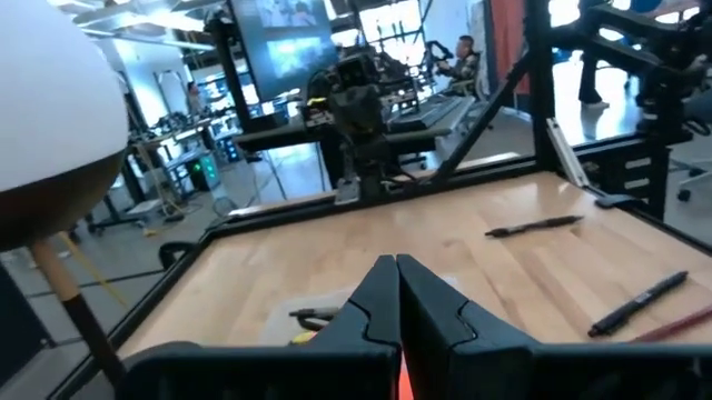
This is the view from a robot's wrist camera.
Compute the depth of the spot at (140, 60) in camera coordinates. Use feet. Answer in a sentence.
The photo places the spot at (140, 60) at a depth of 14 feet.
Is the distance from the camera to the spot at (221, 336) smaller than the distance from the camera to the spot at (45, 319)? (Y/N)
Y
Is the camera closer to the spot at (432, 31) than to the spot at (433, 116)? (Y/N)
N
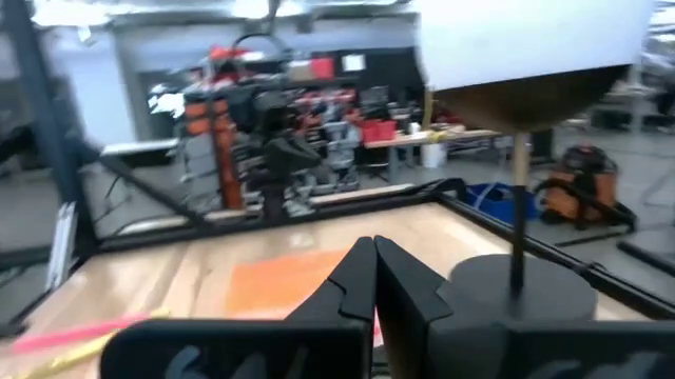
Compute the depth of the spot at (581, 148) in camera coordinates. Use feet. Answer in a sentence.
The photo places the spot at (581, 148) at a depth of 8 feet.
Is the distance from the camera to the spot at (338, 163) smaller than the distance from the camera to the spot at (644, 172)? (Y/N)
Y
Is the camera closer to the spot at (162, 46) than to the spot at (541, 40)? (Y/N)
N
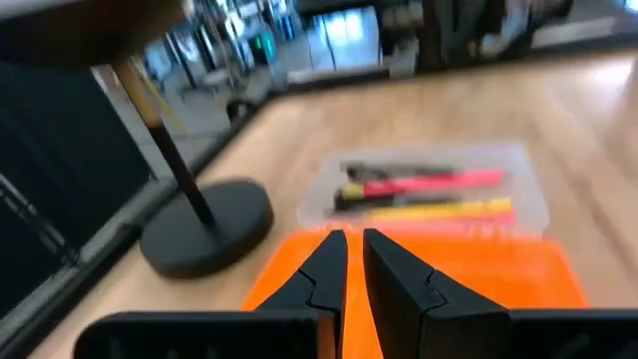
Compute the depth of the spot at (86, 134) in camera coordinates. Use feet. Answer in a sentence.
The photo places the spot at (86, 134) at a depth of 7 feet.
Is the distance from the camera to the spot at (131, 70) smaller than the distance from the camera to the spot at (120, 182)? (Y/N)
Y
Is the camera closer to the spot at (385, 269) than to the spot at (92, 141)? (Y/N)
Y
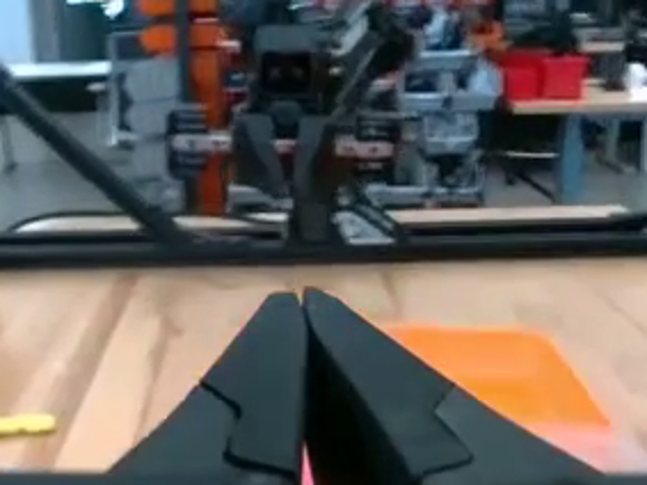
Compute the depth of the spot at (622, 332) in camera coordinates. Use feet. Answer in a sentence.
The photo places the spot at (622, 332) at a depth of 2 feet.
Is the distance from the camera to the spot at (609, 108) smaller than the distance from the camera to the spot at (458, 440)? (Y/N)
N
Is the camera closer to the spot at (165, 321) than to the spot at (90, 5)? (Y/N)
Y
